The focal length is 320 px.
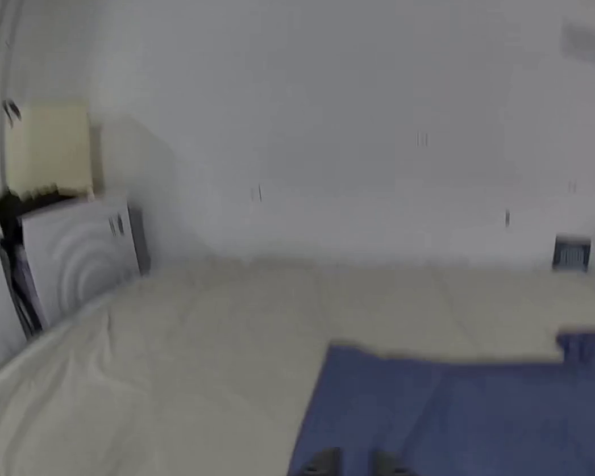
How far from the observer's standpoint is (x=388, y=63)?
1085 millimetres

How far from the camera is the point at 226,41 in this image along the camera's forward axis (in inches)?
49.02

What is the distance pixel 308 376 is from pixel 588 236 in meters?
1.249

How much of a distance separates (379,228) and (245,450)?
986 mm

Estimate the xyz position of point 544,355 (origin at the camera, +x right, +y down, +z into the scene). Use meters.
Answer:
(0.463, 0.206, 0.457)

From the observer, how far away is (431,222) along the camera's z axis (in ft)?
3.746

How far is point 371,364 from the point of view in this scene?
1.664 ft

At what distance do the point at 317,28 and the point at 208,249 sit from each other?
103.1 cm

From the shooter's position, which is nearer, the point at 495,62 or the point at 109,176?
the point at 495,62

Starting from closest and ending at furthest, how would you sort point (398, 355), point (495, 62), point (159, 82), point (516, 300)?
1. point (398, 355)
2. point (516, 300)
3. point (495, 62)
4. point (159, 82)

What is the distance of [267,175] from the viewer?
1301mm

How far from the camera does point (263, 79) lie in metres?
1.233

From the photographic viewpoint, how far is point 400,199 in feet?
3.814

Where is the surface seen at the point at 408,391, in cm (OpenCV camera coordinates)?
(16.4, 22.8, 42.6)

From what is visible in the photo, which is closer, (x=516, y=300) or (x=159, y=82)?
(x=516, y=300)

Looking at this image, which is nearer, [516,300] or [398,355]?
[398,355]

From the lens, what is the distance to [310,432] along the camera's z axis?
0.374 meters

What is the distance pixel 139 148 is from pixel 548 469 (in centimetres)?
178.5

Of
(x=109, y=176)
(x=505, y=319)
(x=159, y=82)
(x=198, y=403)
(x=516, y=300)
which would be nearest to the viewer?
(x=198, y=403)

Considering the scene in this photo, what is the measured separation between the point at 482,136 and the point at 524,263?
0.521 metres

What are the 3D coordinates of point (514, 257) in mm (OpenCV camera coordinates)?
(832, 43, 1062)

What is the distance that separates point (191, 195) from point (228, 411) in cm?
115.1

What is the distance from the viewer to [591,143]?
2.882ft
